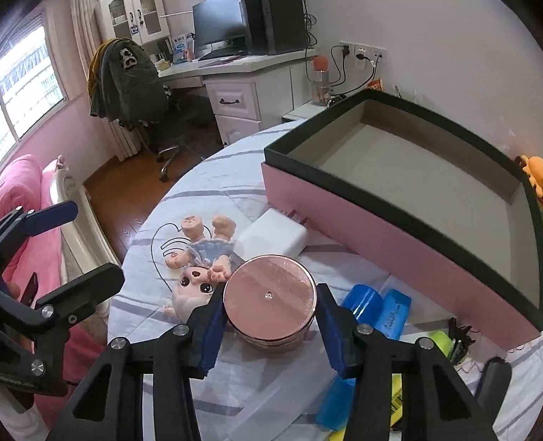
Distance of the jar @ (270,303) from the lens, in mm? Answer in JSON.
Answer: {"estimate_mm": 91}
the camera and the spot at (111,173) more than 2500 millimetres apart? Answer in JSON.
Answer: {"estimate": false}
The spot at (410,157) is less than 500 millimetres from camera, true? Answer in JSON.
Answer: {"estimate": true}
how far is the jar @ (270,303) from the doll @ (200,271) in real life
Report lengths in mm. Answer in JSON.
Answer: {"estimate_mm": 58}
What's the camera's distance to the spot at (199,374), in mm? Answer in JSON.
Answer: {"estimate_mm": 59}
